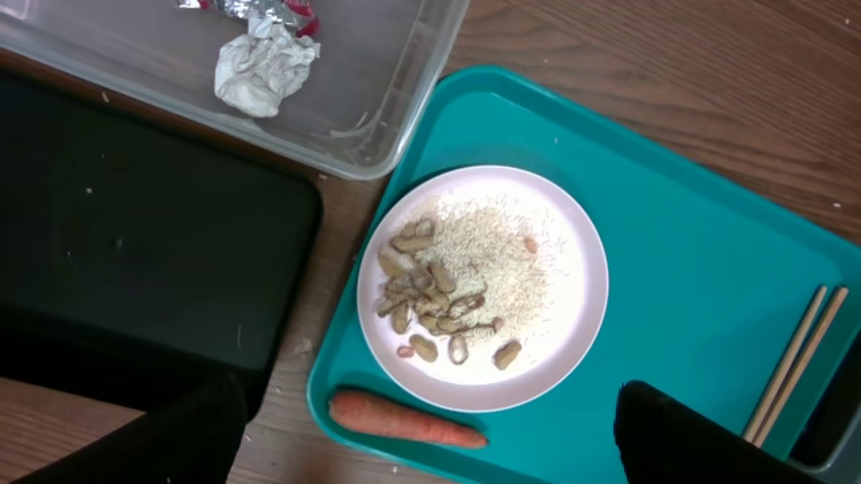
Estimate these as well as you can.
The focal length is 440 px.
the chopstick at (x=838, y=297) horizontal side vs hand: Right.
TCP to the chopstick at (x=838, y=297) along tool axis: 242 millimeters.
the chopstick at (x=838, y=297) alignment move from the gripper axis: Right: 349 millimeters, then down: 133 millimeters.
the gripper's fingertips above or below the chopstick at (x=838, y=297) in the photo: Below.
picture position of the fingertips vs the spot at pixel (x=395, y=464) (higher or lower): Higher.
